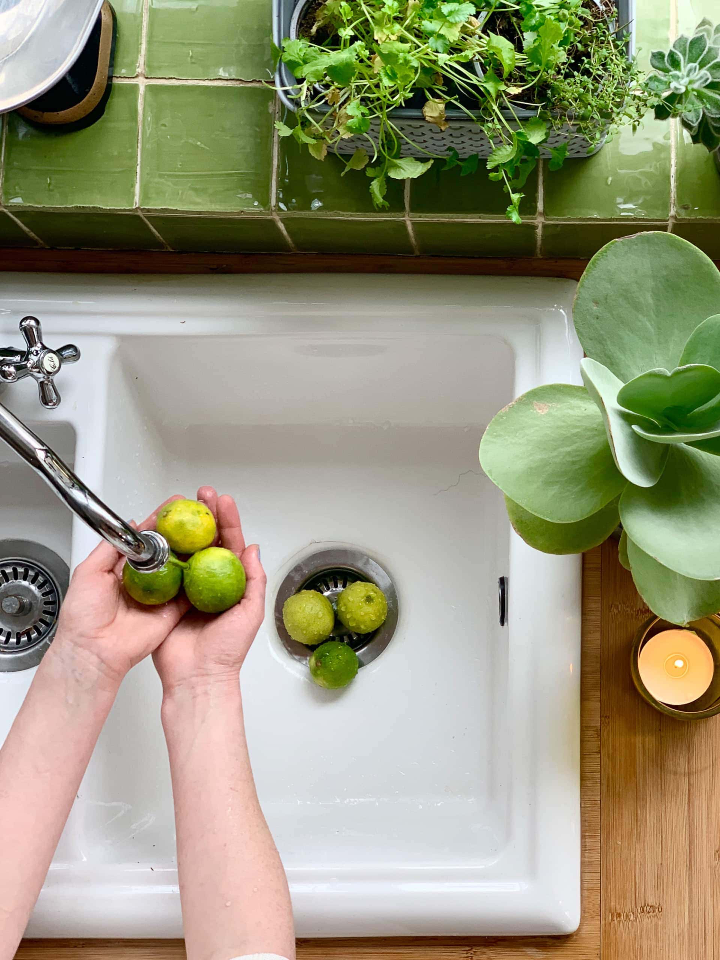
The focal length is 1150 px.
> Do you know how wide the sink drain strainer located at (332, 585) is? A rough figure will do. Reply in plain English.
roughly 5 inches
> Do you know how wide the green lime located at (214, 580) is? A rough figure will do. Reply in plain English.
roughly 2 inches
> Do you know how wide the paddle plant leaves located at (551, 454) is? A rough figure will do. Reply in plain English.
roughly 4 inches
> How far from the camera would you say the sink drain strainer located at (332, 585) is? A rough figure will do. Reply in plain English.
Close to 43 inches.
